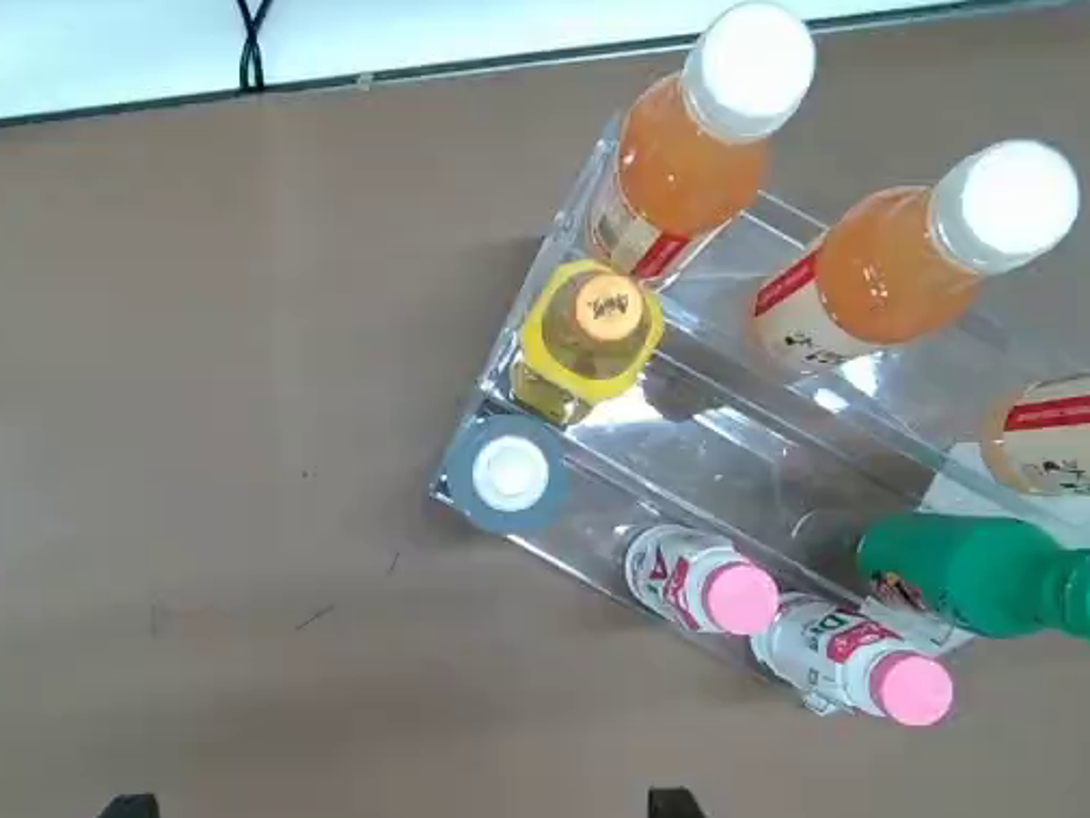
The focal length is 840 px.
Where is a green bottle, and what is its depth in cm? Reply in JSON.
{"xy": [1000, 577], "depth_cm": 41.9}
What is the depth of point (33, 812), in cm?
66.7
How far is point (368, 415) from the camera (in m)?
0.655
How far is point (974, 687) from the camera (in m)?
0.645
